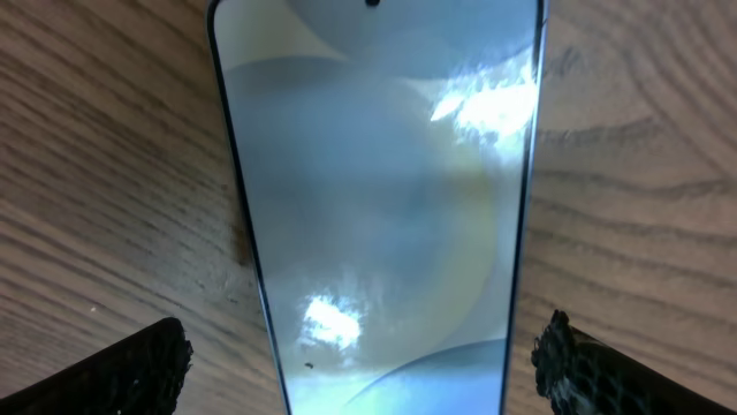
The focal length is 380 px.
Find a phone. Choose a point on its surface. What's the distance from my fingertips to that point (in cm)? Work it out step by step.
Where the fingertips would meet: pixel (366, 340), depth ≈ 9.5 cm
Phone: pixel (380, 91), depth ≈ 9.0 cm
Forward = object depth - fingertip depth = 9.0 - 9.5 = -0.5 cm
Right of the fingertips ≈ 0.4 cm
Down from the fingertips ≈ -6.2 cm
Total distance = sqrt(forward^2 + right^2 + down^2) = sqrt((-0.5)^2 + 0.4^2 + (-6.2)^2) = 6.2 cm
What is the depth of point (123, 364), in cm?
7.2
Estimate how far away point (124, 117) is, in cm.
9.8
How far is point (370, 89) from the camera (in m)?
0.090
